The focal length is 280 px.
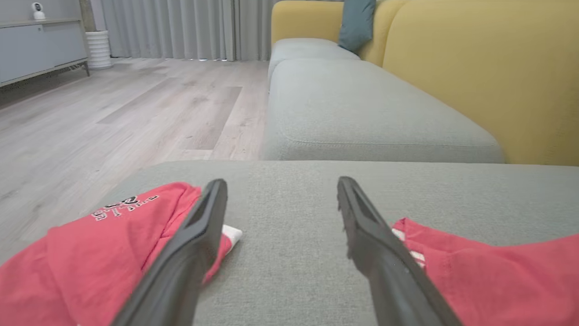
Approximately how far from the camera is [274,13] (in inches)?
105.16

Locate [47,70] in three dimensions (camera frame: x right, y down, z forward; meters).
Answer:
(-1.866, -0.716, 2.063)

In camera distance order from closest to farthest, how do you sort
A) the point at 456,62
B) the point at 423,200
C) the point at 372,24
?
the point at 423,200, the point at 456,62, the point at 372,24

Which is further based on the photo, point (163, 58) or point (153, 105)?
point (163, 58)

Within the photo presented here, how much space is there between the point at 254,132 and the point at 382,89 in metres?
0.76

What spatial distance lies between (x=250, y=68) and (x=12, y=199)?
2520 millimetres

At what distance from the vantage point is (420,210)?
13.59 inches

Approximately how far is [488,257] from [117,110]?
2.02 m

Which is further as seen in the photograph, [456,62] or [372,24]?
[372,24]

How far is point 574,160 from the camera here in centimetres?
60.9

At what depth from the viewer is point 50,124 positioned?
1.52 m

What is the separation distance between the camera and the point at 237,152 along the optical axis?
128.5 centimetres

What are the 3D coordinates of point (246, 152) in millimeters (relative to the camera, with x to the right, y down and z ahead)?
(-198, -50, 1300)

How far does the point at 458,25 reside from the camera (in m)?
0.93

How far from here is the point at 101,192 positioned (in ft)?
3.21

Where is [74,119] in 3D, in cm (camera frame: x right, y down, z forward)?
(-126.2, -25.4, 159.3)

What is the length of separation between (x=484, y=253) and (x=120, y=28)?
13.908 feet

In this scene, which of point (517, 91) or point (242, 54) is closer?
point (517, 91)

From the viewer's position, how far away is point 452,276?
0.658 ft

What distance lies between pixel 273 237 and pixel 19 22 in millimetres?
2553

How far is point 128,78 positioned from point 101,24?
1288mm

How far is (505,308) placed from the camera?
189mm

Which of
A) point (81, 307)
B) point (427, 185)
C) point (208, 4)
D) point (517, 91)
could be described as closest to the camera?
point (81, 307)
